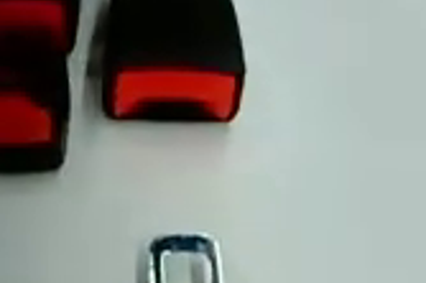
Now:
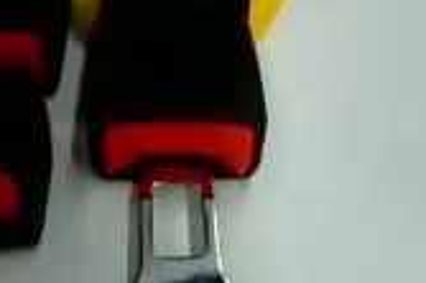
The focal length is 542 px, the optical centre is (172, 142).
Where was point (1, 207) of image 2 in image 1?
[37, 134]
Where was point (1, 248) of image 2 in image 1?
[33, 171]
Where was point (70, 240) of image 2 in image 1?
[85, 170]
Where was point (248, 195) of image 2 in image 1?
[233, 137]
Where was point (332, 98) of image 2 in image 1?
[302, 64]
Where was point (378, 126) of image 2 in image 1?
[341, 87]
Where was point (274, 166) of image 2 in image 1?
[253, 116]
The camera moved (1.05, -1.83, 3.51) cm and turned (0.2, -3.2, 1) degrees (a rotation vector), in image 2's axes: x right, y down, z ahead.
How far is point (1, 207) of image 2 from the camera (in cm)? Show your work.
Same point in image 1: (37, 134)
Lens distortion: too large to triangulate
Depth ≈ 14.1 cm
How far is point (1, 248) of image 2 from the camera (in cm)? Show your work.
Same point in image 1: (33, 171)
Lens distortion: too large to triangulate
Depth ≈ 15.5 cm
